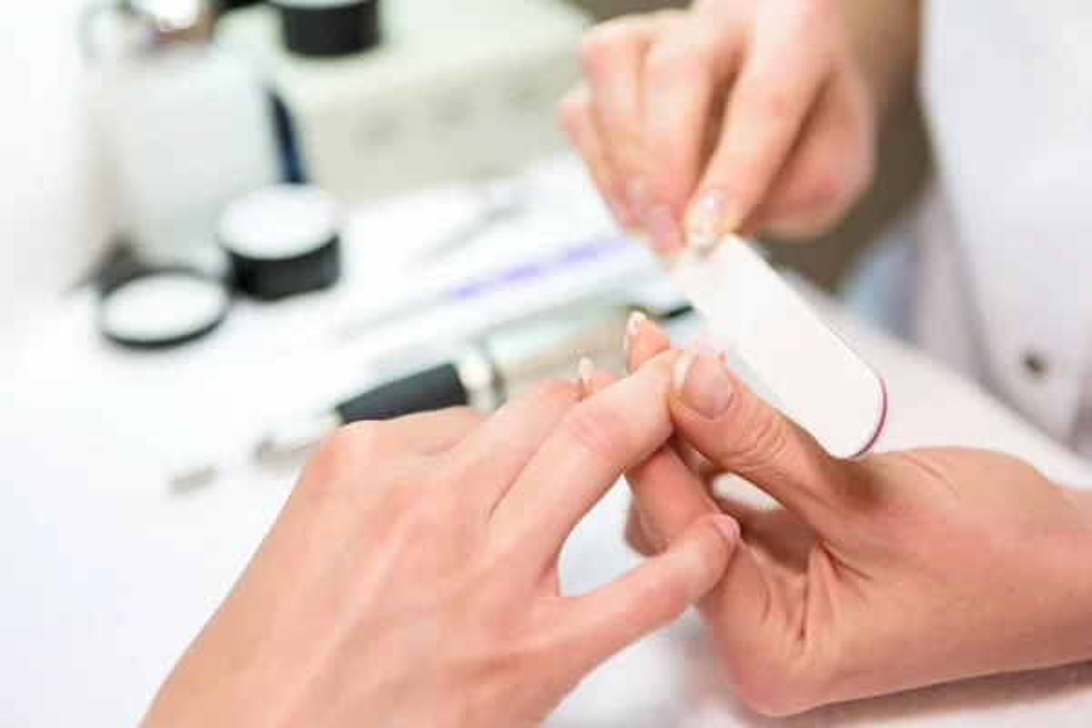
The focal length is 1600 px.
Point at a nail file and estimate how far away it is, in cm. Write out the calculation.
Location: (783, 346)
Edge pixels: (690, 248), (874, 441)
Apparent span = sqrt((874 - 690)^2 + (441 - 248)^2) = 267 px
True span ≈ 6.8 cm
Distance = focal length * true span / apparent span = 1600 * 6.8 / 267 = 40.7 cm
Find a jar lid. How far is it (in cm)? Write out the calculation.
Location: (162, 308)
Edge pixels: (99, 319), (230, 297)
Apparent span = sqrt((230 - 99)^2 + (319 - 297)^2) = 133 px
True span ≈ 4.8 cm
Distance = focal length * true span / apparent span = 1600 * 4.8 / 133 = 57.7 cm
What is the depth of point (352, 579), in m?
0.389
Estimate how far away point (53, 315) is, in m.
0.584
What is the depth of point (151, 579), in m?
0.469
